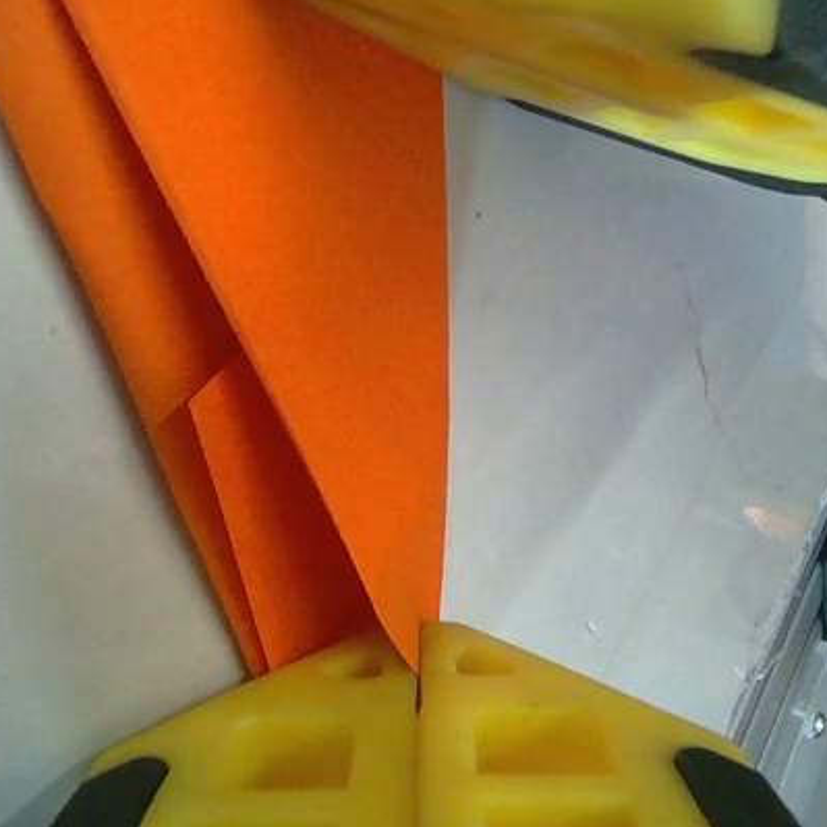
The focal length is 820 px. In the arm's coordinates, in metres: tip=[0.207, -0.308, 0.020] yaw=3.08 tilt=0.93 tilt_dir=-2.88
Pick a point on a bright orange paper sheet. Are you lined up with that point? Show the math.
Bright orange paper sheet: at (233, 158)
Going straight down, the gripper lands at: (382, 650)
Error right in the picture: about -0.025 m
Error up in the picture: about 0.056 m
Picture right, in the arm's axes = (cos(yaw), sin(yaw)) = (cos(3.08), sin(3.08)) = (-0.998, 0.062)
Picture up, in the arm's axes = (-sin(yaw), cos(yaw)) = (-0.062, -0.998)
Move = error right * picture right + error up * picture up = -0.025 * (-0.998, 0.062) + 0.056 * (-0.062, -0.998) = (0.021, -0.057) m
Target = tip + move = (0.207, -0.308) + (0.021, -0.057) = (0.228, -0.365) m
Distance to move = sqrt(0.021^2 + (-0.057)^2) = 0.061 m
Lined up (within 0.02 m)? 0.061 >= 0.02, so no
